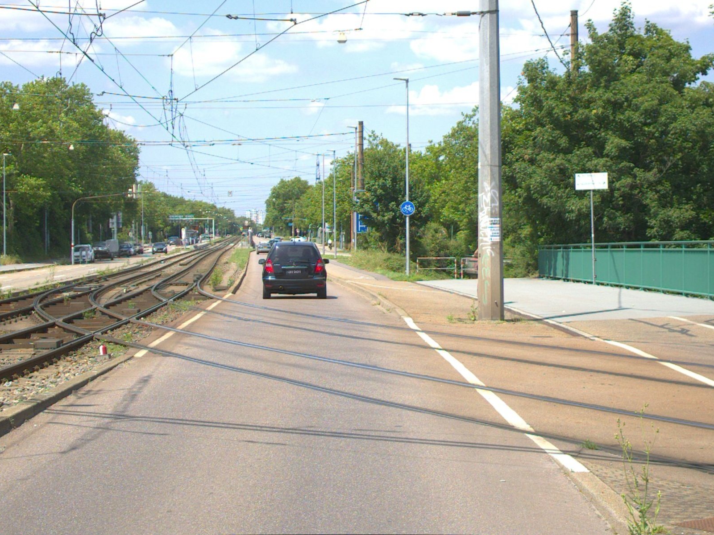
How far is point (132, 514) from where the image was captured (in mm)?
8521

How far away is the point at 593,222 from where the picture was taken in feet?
184

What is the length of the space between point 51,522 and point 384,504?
193cm

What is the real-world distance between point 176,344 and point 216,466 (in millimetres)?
12158

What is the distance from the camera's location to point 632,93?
53.9 m

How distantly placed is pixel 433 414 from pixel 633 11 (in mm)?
49684

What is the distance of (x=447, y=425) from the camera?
12.8 m

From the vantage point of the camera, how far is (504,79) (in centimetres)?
2842

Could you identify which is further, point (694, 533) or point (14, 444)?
point (14, 444)

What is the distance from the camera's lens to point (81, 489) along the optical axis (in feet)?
30.7

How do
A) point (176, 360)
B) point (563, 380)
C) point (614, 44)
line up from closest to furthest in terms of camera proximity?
point (563, 380) → point (176, 360) → point (614, 44)

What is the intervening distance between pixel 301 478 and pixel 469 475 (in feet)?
3.66

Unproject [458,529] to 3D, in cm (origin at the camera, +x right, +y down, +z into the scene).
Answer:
(54, 139, 816)

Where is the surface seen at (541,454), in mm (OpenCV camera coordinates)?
(1340, 1356, 11132)

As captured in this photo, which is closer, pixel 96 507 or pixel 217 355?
pixel 96 507

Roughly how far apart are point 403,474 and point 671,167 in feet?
156

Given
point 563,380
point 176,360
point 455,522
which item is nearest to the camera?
point 455,522

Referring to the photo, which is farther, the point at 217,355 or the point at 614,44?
the point at 614,44

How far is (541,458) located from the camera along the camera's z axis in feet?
35.7

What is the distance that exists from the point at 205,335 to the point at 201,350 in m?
3.46

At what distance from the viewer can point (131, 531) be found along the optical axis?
805 centimetres

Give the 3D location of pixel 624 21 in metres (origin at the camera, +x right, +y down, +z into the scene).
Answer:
(10.56, -9.66, 60.45)

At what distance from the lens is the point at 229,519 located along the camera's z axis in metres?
8.36
